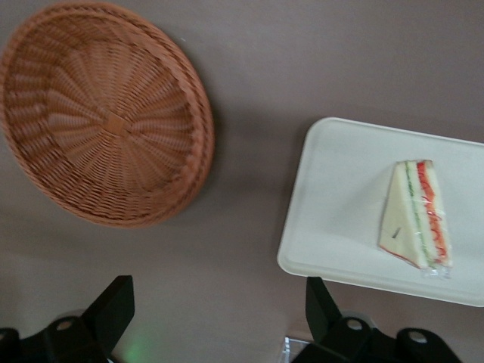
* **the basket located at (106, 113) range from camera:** 41.8 centimetres
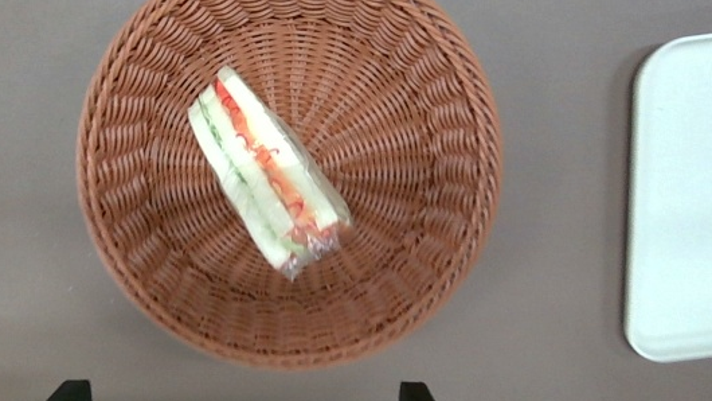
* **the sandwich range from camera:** 30.6 centimetres
